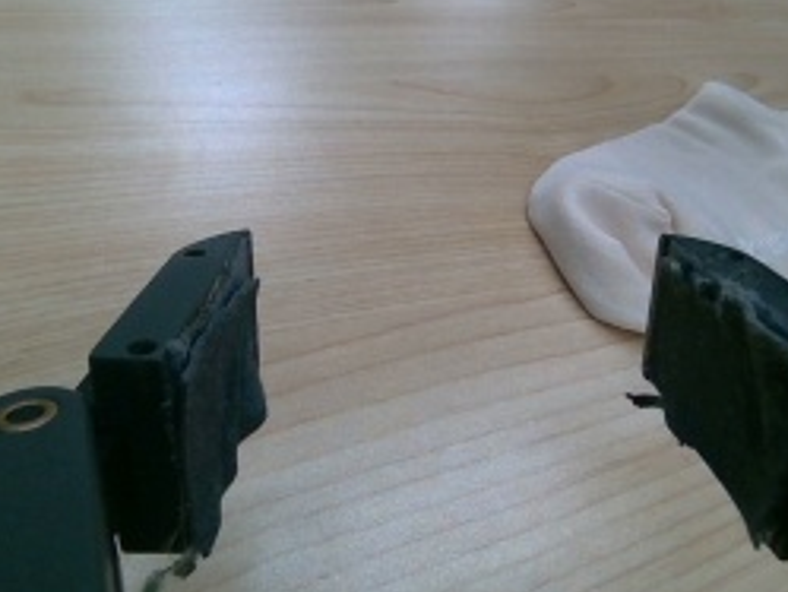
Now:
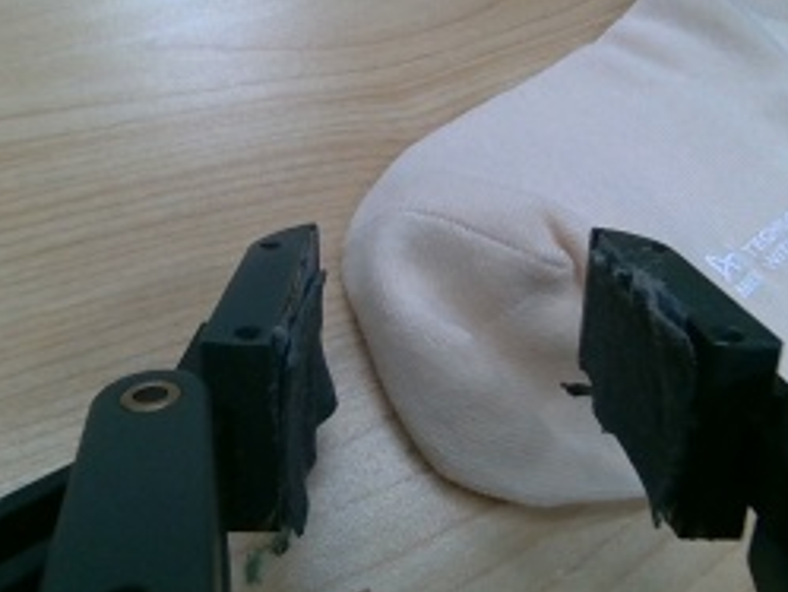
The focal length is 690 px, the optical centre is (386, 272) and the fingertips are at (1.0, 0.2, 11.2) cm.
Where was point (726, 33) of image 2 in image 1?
[744, 129]
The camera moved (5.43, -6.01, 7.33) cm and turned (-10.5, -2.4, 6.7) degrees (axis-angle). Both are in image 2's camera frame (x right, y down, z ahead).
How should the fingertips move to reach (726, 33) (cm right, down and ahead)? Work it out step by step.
Match in image 1: (744, 129)
Lens distortion: small
Corrected for the turn = (744, 129) rotated by (10.5, 2.4, -6.7) degrees = (777, -62)
Disparity in y = -62 − 33 = -95 px
Pixels from centre = -62 − 272 = -334 px
Depth = (focal length × move down − pixels from centre × move ahead) ÷ disparity = (690 × (-6.01) − (-334) × 7.33) ÷ (-95) = (-4146.9 − (-2448.22)) ÷ (-95) = -1698.68 ÷ (-95) = 17.9 cm
Right of the camera = (x − centre x) × depth ÷ focal length = (726 − 386) × 17.9 ÷ 690 = 8.8 cm
Down from the camera = (y − centre y) × depth ÷ focal length = (33 − 272) × 17.9 ÷ 690 = -6.2 cm
From the fingertips = (right, down, depth) − fingertips = (8.8, -6.2, 17.9) − (1.0, 0.2, 11.2) = (7.8, -6.4, 6.7) cm
Between the fingers? no
